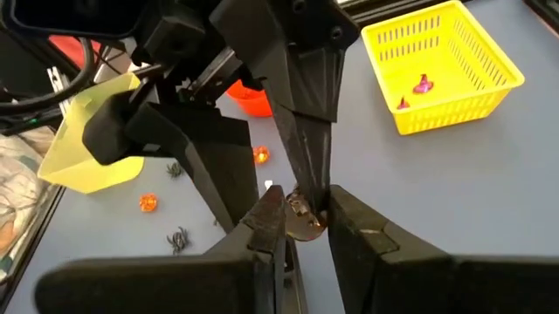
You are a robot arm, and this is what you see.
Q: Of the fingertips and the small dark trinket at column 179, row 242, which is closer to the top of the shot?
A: The fingertips are closer to the top edge than the small dark trinket at column 179, row 242.
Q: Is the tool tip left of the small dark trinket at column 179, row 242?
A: No.
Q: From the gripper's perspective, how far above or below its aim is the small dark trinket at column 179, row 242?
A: Nudge it 15.8 cm down.
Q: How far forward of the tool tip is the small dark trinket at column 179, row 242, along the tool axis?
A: 18.4 cm from the fingertips.
